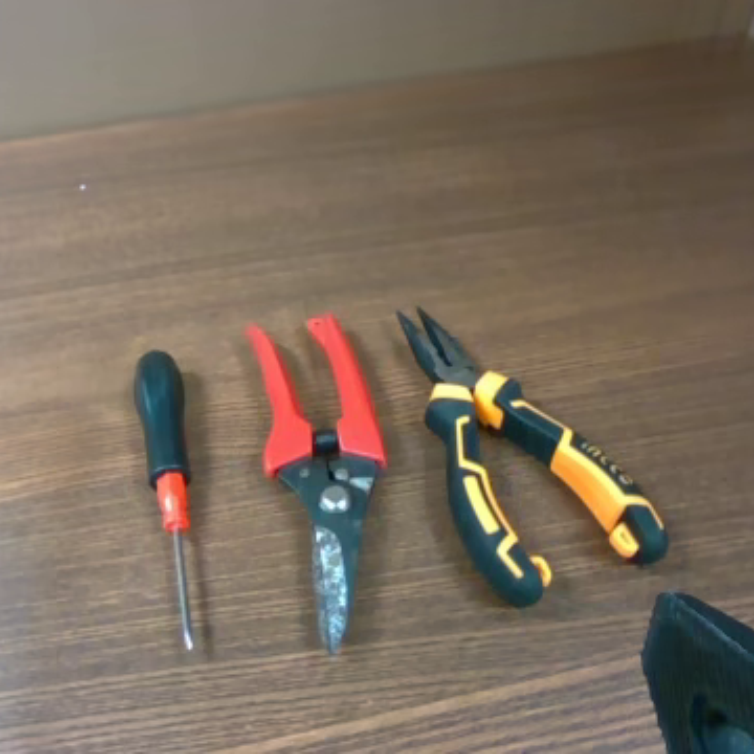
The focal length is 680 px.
(1) What's the straight-line gap from fingertip to the black-and-red screwdriver at (168, 493), in metres? Leave out the unit.
Solution: 0.187
